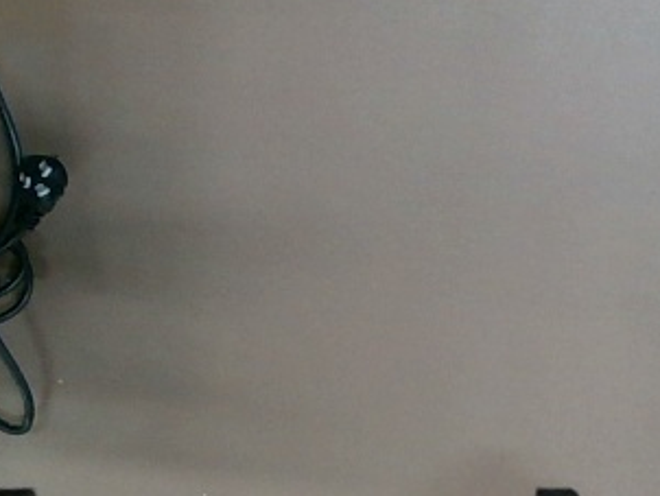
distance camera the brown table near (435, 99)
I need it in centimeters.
I'd say 59.2 cm.
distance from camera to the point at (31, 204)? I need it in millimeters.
About 604 mm.
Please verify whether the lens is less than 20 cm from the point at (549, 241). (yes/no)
No
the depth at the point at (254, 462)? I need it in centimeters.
67.8 cm.
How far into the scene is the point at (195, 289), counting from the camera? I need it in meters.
Roughly 0.644 m from the viewpoint.
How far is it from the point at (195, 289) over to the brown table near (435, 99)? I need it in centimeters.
Around 22.8 cm.
